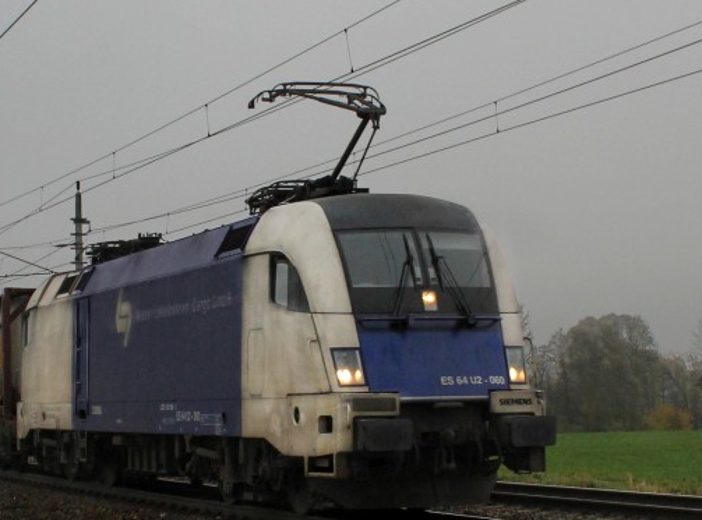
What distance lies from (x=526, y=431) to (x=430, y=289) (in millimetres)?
1872

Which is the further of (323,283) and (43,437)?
(43,437)

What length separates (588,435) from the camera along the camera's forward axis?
188 feet

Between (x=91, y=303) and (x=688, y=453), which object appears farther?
(x=688, y=453)

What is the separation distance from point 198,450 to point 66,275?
23.5ft

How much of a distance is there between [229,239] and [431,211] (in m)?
2.77

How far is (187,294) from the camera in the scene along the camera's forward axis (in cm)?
1701

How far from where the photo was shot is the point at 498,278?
587 inches

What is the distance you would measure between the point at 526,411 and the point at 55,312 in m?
11.3

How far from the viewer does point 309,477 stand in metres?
14.4

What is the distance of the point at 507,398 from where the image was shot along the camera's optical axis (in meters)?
14.2

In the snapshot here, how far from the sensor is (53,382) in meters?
22.9

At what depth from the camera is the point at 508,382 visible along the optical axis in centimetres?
1438

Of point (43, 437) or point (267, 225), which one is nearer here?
point (267, 225)

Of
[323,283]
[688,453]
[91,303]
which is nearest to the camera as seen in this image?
[323,283]

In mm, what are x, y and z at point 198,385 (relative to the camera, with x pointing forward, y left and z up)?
(16489, 1972, -1632)

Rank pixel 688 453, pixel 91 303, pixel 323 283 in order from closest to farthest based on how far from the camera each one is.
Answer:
pixel 323 283 → pixel 91 303 → pixel 688 453

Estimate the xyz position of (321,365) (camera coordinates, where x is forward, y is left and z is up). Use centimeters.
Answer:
(1350, 31, -113)

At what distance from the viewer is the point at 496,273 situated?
48.8 feet

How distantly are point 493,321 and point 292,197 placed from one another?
310cm

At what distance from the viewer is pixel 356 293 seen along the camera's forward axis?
45.2ft

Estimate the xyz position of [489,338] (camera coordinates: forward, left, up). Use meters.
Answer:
(14.44, -1.55, -0.89)

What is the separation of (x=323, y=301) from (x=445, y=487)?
104 inches
